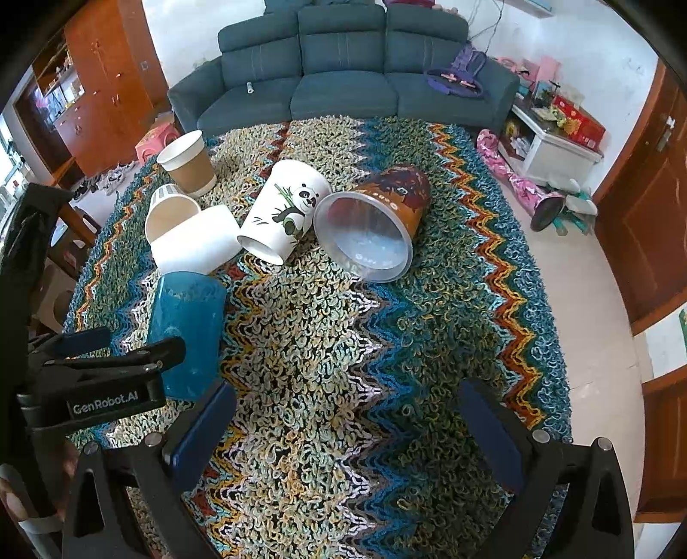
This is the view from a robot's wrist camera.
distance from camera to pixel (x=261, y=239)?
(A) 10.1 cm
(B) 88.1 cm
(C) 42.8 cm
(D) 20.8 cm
D
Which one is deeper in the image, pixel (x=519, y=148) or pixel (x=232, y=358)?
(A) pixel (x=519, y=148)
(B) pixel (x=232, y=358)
A
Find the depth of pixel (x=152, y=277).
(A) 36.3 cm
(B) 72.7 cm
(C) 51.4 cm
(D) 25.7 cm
D
